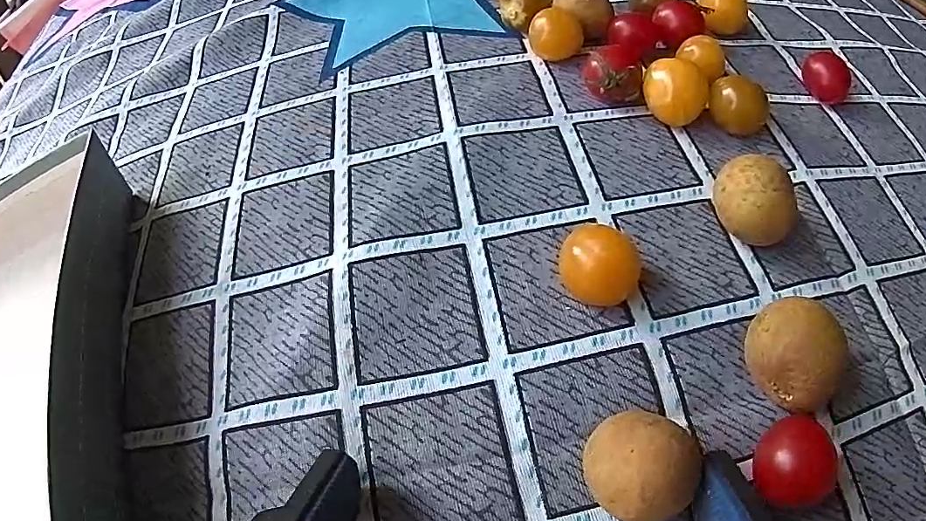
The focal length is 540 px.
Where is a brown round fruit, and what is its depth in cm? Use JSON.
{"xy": [641, 480], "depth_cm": 10.2}
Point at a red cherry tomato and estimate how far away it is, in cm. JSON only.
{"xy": [796, 461], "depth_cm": 10.4}
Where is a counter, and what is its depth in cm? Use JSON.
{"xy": [432, 208], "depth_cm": 15.8}
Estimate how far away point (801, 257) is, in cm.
15.0
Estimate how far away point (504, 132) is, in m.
0.175
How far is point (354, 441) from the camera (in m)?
0.124
